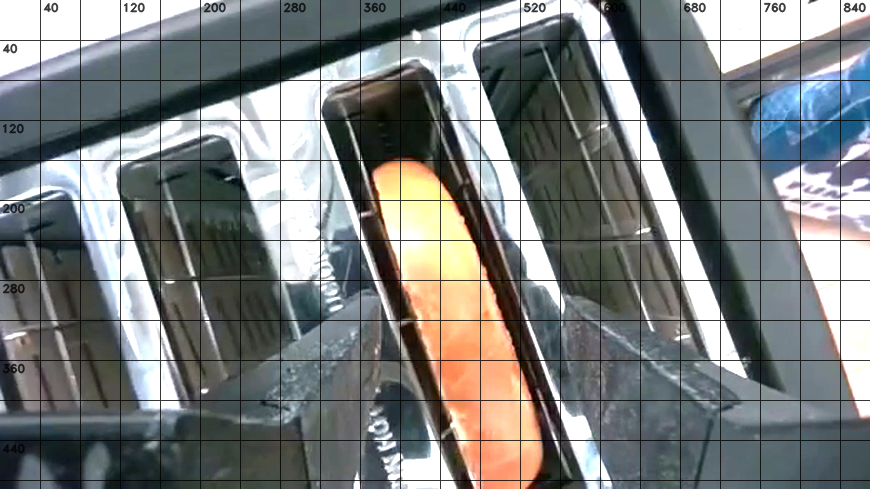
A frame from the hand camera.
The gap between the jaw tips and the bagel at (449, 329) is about 1.0 centimeters.
